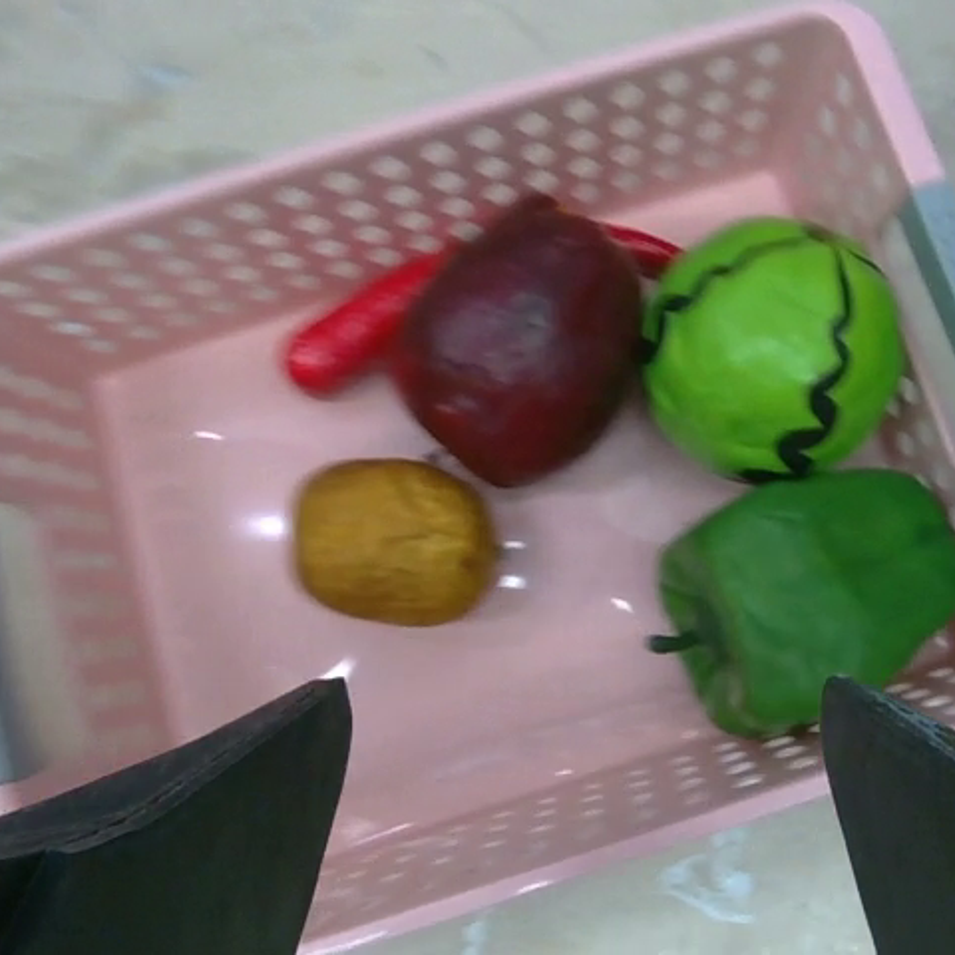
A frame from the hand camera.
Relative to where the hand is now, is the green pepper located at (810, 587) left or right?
Right

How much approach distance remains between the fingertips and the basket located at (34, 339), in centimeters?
15.8 centimeters

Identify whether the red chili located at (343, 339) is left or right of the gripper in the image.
Left

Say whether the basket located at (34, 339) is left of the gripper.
Yes

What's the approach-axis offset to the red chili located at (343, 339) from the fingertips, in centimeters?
16.7 centimeters

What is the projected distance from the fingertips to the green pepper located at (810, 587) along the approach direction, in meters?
0.069 meters

